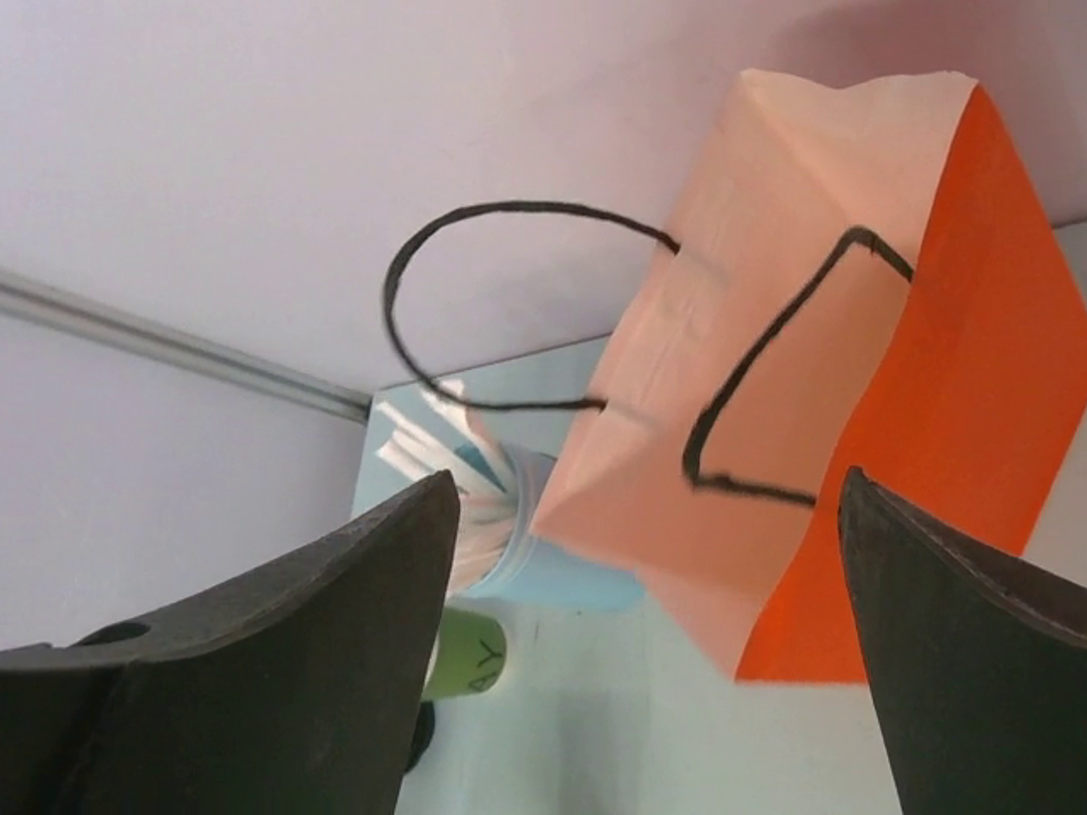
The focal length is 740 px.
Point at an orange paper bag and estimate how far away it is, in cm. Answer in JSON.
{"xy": [899, 357], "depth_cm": 23.3}
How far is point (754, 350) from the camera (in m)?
0.329
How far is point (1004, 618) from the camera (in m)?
0.081
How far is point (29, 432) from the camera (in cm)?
65.7
